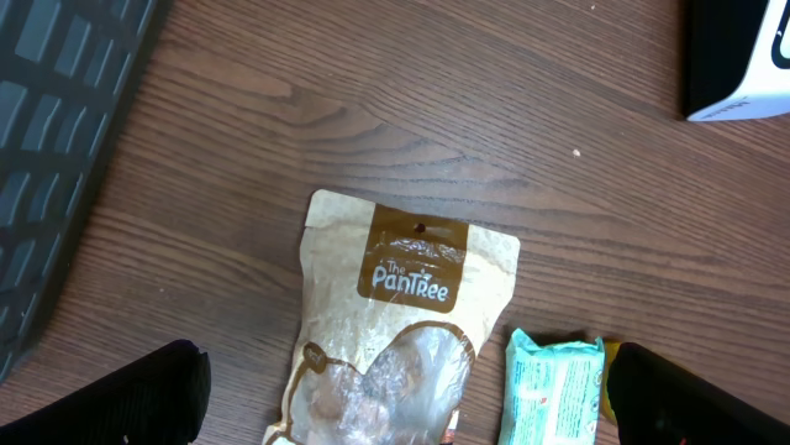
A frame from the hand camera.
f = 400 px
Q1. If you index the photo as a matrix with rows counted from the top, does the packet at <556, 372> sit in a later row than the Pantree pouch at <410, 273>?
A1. Yes.

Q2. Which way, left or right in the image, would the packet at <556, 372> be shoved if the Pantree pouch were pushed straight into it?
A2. Right.

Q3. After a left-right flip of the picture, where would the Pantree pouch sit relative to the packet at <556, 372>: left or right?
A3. Right.

